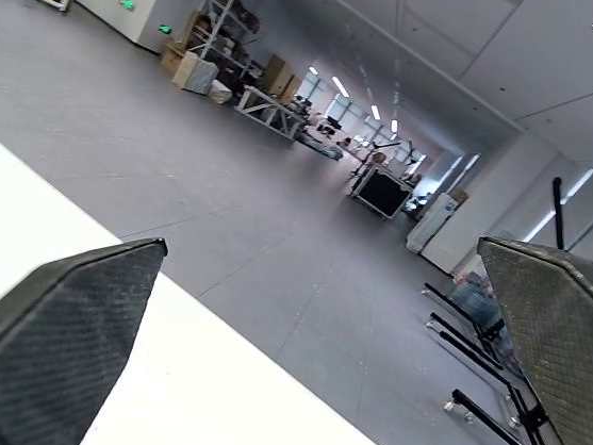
**Question:** How far back from the lens is the spot at pixel column 18, row 408 in centimeters?
**Answer:** 5.2 centimeters

**Question:** Checking: how far is the spot at pixel column 558, row 348 from the spot at pixel column 25, row 338 in centimeters?
**Answer:** 9.8 centimeters

**Question:** From where this photo was taken, how far away is the spot at pixel column 25, row 338 in centimeters?
**Answer:** 5.4 centimeters

